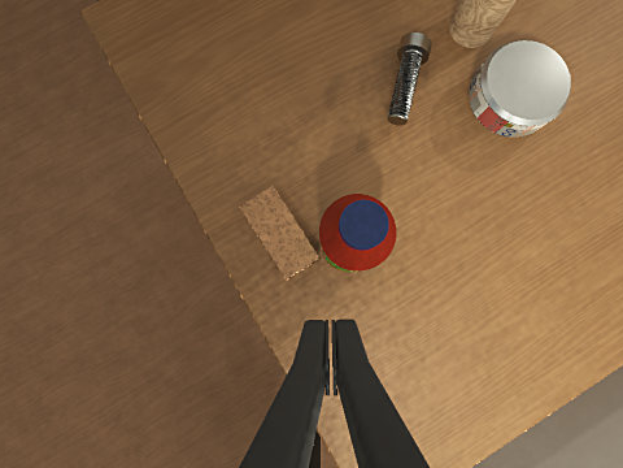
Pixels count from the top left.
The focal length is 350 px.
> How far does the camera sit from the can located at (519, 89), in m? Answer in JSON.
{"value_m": 0.310}
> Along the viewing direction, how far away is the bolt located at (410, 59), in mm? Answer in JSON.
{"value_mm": 327}
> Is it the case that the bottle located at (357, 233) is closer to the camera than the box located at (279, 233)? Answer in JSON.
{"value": true}
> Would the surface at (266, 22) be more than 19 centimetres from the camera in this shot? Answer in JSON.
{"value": true}
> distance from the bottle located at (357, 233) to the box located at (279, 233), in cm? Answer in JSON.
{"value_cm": 11.9}
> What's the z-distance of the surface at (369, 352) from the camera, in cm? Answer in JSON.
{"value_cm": 32.1}
